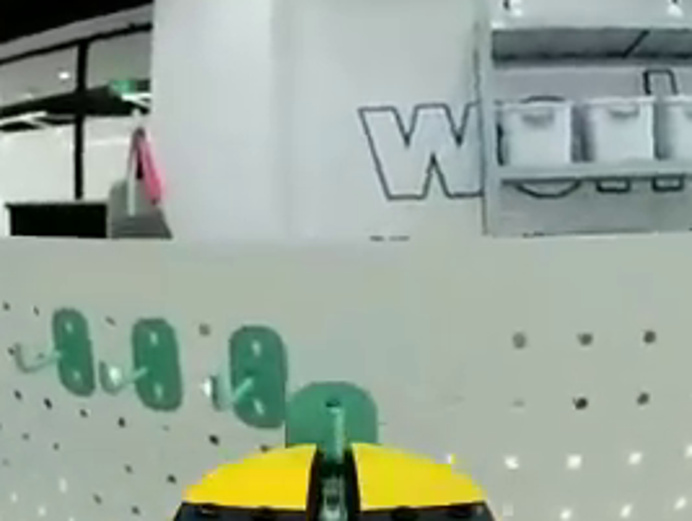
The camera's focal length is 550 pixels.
Could you estimate how far the plate at (612, 408) is from the camera in meters? 0.19
What depth does the camera see the point at (27, 353) at in meters? 0.26
what depth is the point at (447, 358) at
(in meters) 0.21
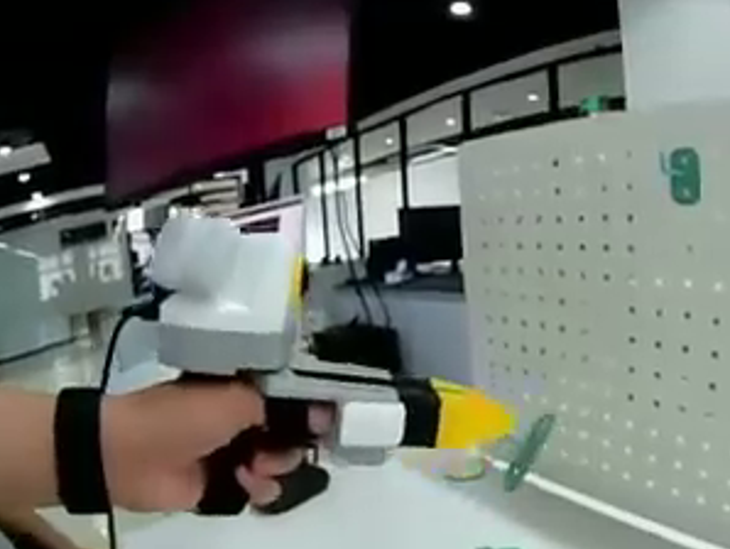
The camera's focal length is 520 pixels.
Could you estimate how far the mounted green plate at (682, 175) is from the camera in meters? 0.33
What depth does the camera see the point at (444, 126) at in meters? 5.00
what depth is the point at (82, 261) at
(in meters) 5.69
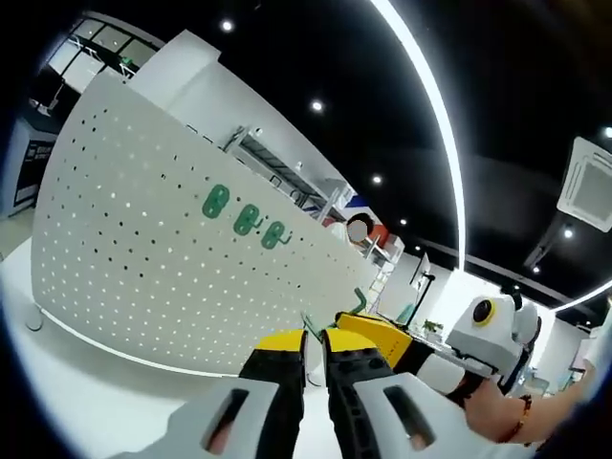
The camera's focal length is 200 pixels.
Could you estimate how far the point at (481, 268) is from the camera in meters? 3.88
What depth does the camera see the point at (431, 188) at in meters? 2.97
what depth is the point at (398, 217) at
(in meters) 4.65
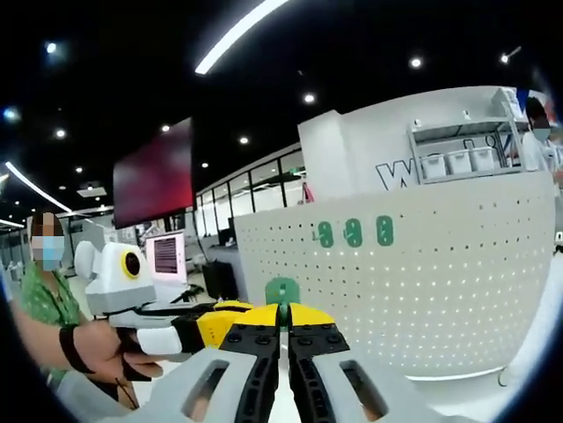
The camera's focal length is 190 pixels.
Could you estimate how far the dark screen at (154, 176) is from the camera in meters? 0.59
What depth does the camera see the point at (347, 131) at in meters? 2.56
what depth is the point at (221, 241) at
(in meters) 2.92
